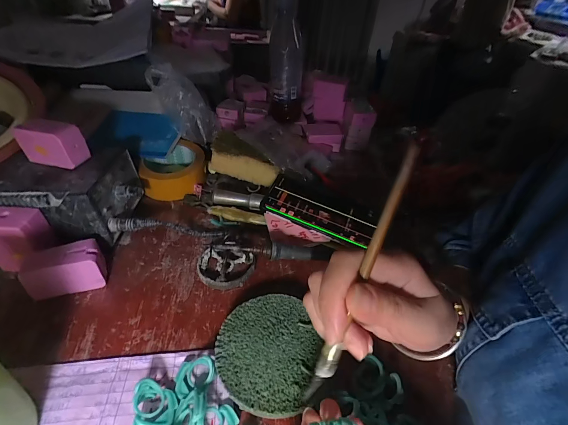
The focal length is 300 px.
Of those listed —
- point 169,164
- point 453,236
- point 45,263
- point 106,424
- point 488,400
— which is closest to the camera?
point 488,400

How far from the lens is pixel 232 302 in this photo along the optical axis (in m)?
0.336

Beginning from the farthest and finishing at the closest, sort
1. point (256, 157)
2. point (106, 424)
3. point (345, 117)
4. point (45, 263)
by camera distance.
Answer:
point (345, 117), point (256, 157), point (45, 263), point (106, 424)

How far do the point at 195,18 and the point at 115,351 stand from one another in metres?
1.877

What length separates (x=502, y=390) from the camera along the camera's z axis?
193 mm

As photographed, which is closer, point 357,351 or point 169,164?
point 357,351

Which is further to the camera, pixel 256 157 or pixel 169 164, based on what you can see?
pixel 169 164

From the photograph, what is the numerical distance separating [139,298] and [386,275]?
27.1cm

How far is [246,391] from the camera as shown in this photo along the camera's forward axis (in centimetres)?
24.4

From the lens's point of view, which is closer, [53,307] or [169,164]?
[53,307]

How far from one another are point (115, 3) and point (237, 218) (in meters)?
1.464

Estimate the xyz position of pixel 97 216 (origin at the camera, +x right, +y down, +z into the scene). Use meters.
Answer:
(-0.211, 0.005, 0.341)

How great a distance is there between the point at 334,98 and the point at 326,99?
0.019 metres

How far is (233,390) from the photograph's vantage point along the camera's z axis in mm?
244

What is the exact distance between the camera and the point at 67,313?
0.313 metres

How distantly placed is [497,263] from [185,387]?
28.2 centimetres

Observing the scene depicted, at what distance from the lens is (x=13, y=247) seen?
0.317 meters

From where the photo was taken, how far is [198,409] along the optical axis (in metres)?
0.230

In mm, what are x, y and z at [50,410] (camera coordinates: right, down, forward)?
(-190, 162, 245)

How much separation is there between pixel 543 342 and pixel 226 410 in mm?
232

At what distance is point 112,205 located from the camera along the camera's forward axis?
0.372 metres

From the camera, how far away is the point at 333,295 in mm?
166

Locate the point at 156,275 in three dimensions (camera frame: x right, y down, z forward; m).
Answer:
(-0.152, 0.074, 0.356)
